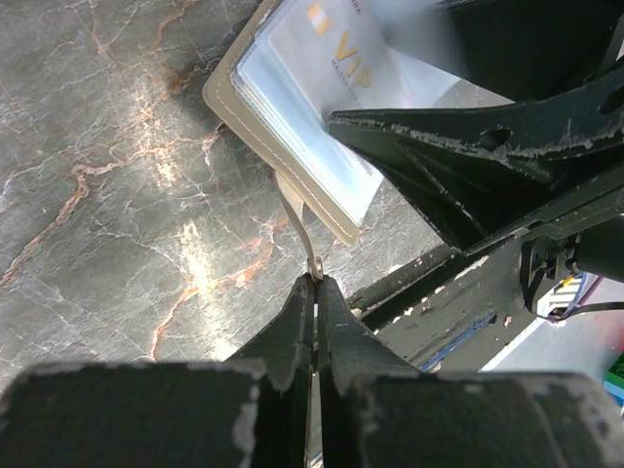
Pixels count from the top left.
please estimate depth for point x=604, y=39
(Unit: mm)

The depth is 151mm.

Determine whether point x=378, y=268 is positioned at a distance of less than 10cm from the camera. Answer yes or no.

No

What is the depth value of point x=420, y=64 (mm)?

Depth: 214mm.

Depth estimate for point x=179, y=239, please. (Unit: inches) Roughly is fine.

Approximately 7in.

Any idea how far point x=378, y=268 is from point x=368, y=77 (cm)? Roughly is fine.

Somewhere around 11cm.

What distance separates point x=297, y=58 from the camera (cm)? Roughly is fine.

17cm.

